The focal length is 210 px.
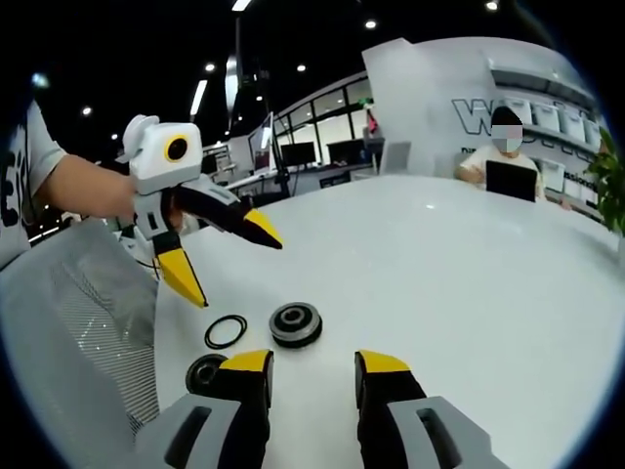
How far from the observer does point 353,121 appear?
3.063 meters

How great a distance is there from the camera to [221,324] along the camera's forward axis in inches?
7.42

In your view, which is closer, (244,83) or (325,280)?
(325,280)

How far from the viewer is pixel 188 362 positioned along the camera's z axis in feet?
0.466

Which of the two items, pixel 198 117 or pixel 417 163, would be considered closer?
pixel 417 163

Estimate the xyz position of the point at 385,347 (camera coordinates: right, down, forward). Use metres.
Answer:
(0.055, 0.076, 0.141)

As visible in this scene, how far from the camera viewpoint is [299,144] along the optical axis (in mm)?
2556

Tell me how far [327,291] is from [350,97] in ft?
12.461

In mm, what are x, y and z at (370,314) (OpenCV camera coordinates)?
(52, 59, 178)

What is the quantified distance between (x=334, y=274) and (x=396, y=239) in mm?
132

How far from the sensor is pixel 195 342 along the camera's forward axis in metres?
0.166

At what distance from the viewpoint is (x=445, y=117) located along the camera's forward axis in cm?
158.3

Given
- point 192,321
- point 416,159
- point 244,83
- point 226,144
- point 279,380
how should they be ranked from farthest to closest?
point 226,144 → point 416,159 → point 244,83 → point 192,321 → point 279,380

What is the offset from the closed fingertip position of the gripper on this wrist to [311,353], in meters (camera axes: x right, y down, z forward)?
(-0.006, 0.020, 0.023)

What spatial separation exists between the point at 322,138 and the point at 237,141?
206.5 cm

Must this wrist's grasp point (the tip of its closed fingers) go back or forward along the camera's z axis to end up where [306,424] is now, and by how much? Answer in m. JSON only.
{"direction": "back", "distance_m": 0.032}

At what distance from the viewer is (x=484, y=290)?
0.164 m

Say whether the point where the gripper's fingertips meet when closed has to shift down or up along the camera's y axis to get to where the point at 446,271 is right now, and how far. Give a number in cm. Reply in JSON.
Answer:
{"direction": "up", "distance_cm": 3.5}

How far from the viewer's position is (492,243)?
0.801ft

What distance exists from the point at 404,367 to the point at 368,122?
269.4cm

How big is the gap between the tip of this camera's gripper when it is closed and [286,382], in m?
0.041

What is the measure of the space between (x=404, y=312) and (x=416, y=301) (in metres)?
0.020

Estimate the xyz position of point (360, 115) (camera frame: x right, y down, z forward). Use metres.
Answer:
(0.786, -2.248, 2.900)

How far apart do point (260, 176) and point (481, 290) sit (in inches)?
29.12

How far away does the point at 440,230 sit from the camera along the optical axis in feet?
1.055

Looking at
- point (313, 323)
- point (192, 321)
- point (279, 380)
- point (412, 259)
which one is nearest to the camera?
point (279, 380)

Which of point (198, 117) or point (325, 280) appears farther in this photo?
point (198, 117)
